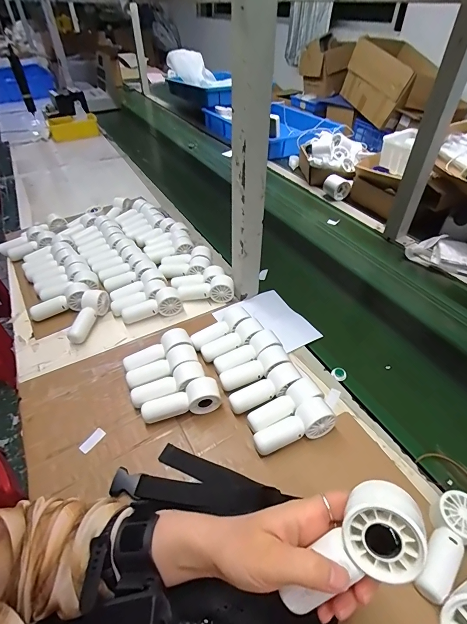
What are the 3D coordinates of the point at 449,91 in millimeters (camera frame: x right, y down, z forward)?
(406, -413, 627)

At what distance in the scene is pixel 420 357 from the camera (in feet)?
2.098

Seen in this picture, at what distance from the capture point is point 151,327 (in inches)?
24.10

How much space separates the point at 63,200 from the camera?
113.6 centimetres

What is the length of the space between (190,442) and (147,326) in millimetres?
239

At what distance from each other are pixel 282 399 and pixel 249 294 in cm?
25.1

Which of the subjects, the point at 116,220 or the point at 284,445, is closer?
the point at 284,445

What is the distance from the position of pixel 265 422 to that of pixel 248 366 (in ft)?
0.307

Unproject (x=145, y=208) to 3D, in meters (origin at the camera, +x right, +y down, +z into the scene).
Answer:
(-0.230, -0.269, 0.869)

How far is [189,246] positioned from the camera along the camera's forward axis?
74.3 centimetres

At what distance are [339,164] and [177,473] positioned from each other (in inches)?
38.20

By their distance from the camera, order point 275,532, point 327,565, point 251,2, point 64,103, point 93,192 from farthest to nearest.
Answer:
point 64,103, point 93,192, point 251,2, point 275,532, point 327,565

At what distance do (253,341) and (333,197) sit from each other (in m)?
0.633

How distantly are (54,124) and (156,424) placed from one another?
4.697 ft

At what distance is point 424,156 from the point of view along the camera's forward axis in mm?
706

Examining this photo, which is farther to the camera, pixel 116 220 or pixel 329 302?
pixel 116 220

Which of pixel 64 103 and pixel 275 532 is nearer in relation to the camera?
pixel 275 532

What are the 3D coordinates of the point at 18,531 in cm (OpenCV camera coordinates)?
(-18.9, 19.3, 29.4)

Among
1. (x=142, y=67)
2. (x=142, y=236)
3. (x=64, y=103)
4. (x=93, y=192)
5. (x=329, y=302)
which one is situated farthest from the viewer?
(x=142, y=67)

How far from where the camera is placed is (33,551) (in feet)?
0.942

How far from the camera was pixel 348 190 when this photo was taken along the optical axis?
978 mm

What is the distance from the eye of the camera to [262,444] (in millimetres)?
434

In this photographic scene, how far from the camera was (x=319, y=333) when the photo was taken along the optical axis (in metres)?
0.599
